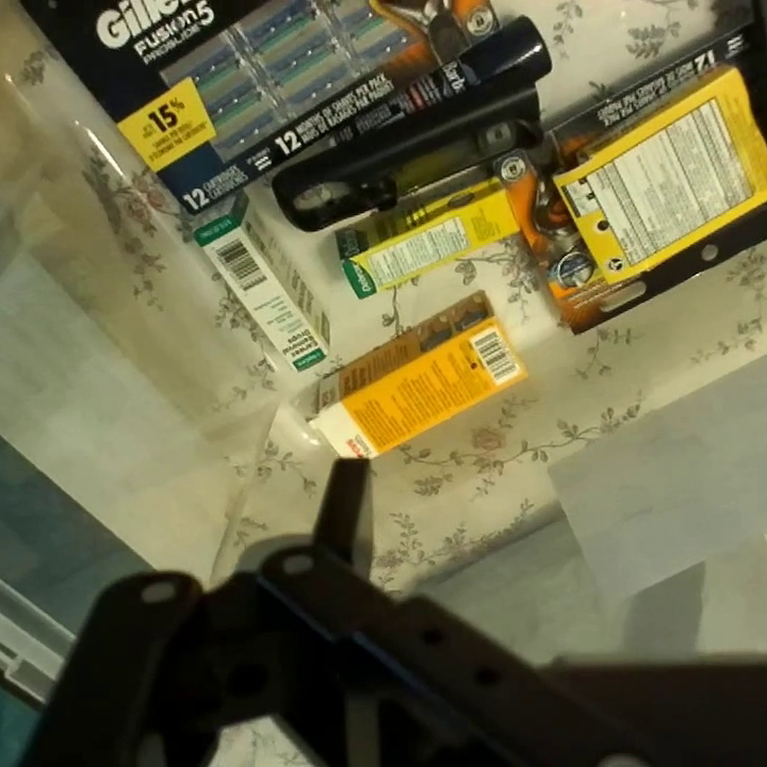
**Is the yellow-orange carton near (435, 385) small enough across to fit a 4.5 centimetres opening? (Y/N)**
N

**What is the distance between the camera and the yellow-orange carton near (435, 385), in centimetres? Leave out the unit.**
49.9

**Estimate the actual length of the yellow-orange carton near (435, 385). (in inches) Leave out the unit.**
5.3

